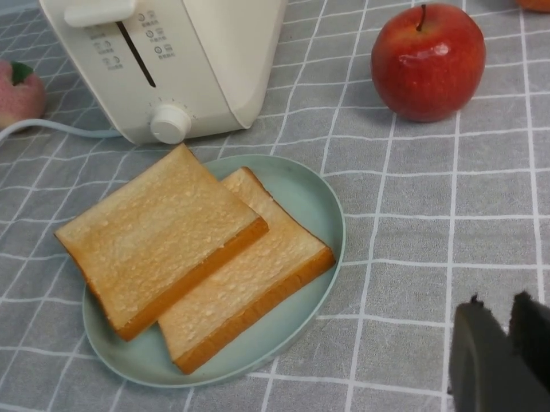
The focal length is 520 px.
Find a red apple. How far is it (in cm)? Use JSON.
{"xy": [428, 50], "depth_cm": 35.0}
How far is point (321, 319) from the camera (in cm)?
31.8
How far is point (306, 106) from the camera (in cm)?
45.5
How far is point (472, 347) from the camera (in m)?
0.093
